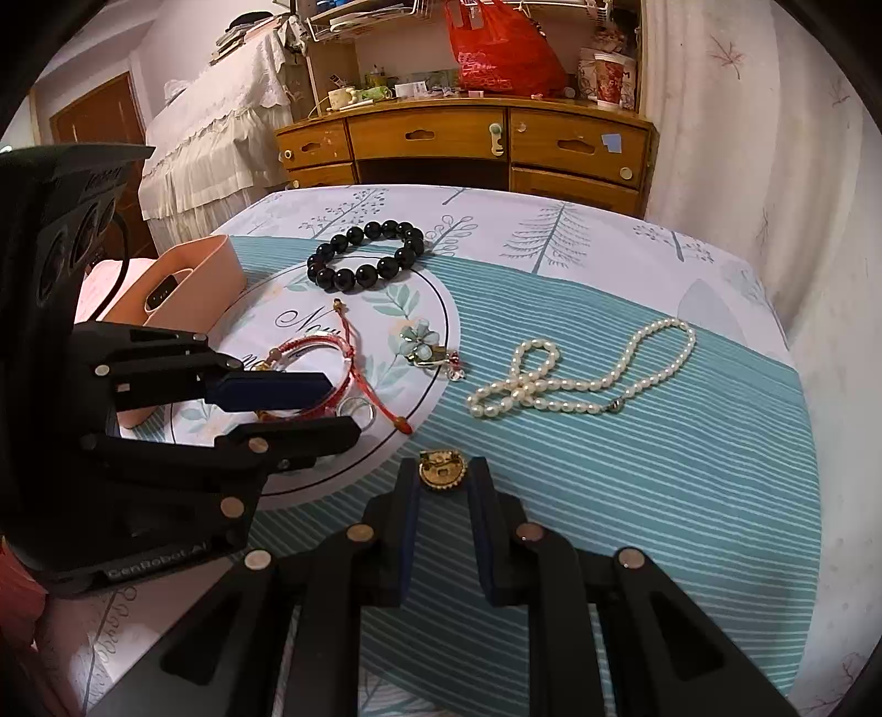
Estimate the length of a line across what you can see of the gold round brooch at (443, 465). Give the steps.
True span ≈ 1.7 cm
Edge pixels: (443, 449), (443, 491)
Apparent span = 491 − 449 = 42 px
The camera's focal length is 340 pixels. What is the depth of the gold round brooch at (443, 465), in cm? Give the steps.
Distance = focal length × true span / apparent span = 340 × 1.7 / 42 = 13.8 cm
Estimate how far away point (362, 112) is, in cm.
72.6
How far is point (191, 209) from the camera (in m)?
1.152
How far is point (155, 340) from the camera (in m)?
0.113
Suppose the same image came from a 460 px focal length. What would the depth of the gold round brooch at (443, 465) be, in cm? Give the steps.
Distance = focal length × true span / apparent span = 460 × 1.7 / 42 = 18.6 cm
